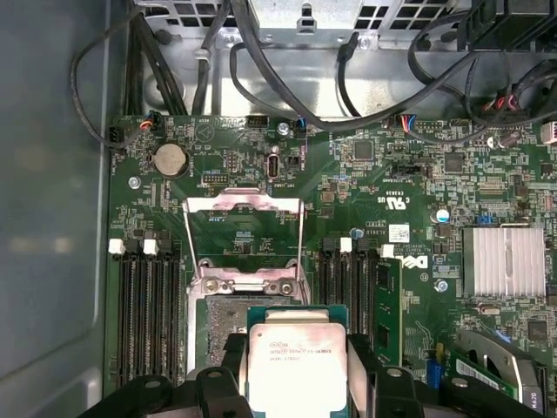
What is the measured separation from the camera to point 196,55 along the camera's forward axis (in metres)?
0.23

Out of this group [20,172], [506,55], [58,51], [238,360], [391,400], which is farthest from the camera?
[506,55]

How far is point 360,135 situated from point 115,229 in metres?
0.17

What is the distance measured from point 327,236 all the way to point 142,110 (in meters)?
0.15

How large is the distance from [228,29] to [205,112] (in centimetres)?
5.8

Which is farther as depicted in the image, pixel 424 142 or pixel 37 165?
pixel 424 142

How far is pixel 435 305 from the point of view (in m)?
0.21

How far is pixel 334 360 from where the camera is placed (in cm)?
14.8

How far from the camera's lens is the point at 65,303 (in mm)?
179

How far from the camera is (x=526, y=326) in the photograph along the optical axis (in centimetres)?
21.5

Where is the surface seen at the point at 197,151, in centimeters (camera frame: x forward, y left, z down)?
(22.1, 5.1, -3.9)

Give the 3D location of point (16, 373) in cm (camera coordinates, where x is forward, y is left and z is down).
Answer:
(14.5, 11.1, 6.8)

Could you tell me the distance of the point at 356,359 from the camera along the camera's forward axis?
0.13 m

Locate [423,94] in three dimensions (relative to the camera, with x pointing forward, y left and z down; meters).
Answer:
(0.208, -0.089, -0.072)

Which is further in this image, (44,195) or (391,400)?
(44,195)

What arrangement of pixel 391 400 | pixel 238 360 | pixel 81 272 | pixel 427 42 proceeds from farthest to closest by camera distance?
1. pixel 427 42
2. pixel 81 272
3. pixel 238 360
4. pixel 391 400

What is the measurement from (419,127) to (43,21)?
0.21m

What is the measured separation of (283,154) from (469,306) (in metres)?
0.15

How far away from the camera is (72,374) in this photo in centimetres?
18.6

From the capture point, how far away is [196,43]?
0.24 metres

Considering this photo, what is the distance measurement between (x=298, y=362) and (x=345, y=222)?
0.319ft

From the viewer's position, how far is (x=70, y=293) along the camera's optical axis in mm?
183
